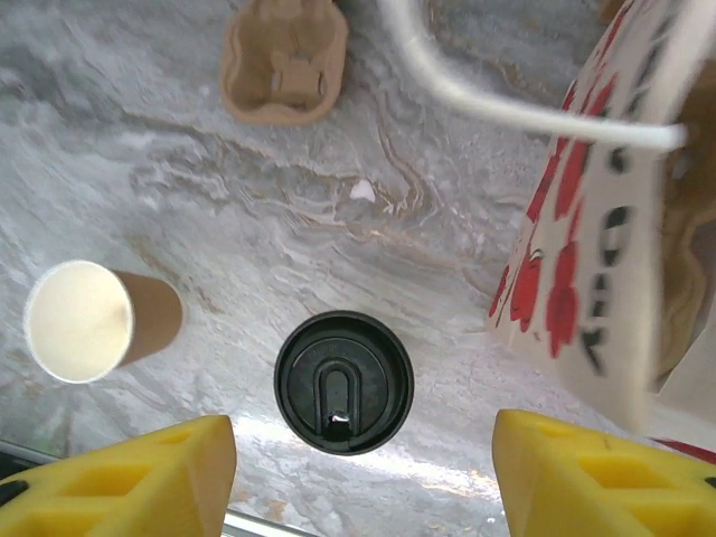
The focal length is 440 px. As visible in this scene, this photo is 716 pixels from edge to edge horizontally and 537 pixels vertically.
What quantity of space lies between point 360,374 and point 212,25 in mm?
353

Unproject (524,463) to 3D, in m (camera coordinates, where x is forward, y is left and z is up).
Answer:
(0.078, -0.030, -0.035)

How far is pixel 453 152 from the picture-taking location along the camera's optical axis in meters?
0.358

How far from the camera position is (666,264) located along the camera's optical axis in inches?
11.47

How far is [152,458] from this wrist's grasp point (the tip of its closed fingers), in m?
0.042

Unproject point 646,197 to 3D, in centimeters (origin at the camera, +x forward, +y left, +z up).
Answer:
(9.7, -6.4, 1.6)

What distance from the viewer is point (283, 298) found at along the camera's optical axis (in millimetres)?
378

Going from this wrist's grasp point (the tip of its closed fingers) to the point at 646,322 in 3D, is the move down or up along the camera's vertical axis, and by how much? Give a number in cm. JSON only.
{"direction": "up", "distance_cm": 2.4}

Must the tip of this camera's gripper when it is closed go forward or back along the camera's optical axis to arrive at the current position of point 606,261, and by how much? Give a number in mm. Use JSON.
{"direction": "forward", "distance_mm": 21}

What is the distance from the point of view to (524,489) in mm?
78

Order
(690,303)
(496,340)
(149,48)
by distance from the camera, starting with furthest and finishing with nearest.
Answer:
1. (149,48)
2. (496,340)
3. (690,303)

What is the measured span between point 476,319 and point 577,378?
23.0 cm

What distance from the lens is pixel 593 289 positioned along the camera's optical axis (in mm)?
120

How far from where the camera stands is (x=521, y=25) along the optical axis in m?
0.353

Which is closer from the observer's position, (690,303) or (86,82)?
(690,303)

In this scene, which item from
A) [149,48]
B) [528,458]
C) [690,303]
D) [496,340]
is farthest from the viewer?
[149,48]

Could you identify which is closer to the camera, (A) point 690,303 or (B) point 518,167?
(A) point 690,303

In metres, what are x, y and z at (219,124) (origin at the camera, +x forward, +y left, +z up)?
(0.398, 0.128, 0.132)

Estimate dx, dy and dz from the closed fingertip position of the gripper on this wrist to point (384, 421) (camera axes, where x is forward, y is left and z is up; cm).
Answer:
(16.4, -1.4, -5.4)

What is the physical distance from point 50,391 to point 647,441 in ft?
1.662

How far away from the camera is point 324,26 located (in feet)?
1.143

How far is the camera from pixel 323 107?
33.5 cm

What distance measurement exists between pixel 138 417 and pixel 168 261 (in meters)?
0.147

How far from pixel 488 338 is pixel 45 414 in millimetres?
419

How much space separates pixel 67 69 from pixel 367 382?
1.423 ft

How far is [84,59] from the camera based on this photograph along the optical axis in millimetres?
429

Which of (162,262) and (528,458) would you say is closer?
(528,458)
